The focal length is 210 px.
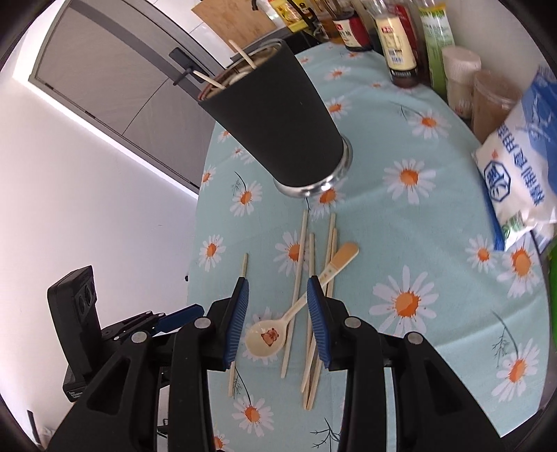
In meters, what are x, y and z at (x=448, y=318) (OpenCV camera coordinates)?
(0.150, 0.077, 0.129)

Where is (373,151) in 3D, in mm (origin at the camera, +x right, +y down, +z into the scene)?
(121, -99, 236)

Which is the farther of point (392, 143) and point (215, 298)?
point (215, 298)

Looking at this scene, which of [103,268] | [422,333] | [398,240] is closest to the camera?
[422,333]

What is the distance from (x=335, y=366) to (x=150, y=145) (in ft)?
5.494

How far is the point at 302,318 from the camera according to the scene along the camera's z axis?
0.682 feet

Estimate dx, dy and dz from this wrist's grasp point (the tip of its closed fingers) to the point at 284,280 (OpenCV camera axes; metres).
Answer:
(0.008, 0.020, 0.108)

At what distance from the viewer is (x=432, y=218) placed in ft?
0.556

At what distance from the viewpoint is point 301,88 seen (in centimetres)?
16.4

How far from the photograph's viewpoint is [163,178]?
155.8 cm

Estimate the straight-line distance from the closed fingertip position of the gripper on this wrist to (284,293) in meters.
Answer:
0.107

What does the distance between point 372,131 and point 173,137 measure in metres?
1.423

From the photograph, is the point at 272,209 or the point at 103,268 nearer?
the point at 272,209

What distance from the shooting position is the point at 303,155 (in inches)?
8.50

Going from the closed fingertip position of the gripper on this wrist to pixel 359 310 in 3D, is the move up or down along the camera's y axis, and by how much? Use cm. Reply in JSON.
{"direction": "down", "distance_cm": 3.8}

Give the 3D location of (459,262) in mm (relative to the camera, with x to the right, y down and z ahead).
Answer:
(167, 29, 140)

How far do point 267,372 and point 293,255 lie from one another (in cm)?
13.9

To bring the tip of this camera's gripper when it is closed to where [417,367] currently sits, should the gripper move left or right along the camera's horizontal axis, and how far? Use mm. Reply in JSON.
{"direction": "right", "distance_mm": 46}

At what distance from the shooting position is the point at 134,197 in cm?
129.4

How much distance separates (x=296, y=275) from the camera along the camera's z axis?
0.230 metres

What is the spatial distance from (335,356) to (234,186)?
0.335 metres

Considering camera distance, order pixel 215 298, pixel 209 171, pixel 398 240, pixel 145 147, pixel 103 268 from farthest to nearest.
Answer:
pixel 145 147, pixel 103 268, pixel 209 171, pixel 215 298, pixel 398 240

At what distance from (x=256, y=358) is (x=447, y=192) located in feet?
0.915

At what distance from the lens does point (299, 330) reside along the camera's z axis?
20.4 centimetres

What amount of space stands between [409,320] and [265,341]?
15.2cm

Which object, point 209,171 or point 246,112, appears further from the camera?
point 209,171

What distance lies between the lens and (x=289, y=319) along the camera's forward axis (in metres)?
0.205
